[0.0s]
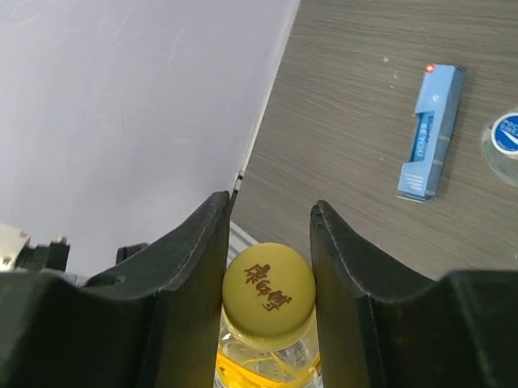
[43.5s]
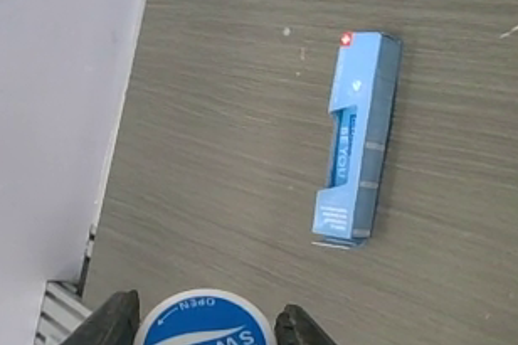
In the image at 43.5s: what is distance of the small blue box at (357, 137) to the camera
The depth is 0.508 m.
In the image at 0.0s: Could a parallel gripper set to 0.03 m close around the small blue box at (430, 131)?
no
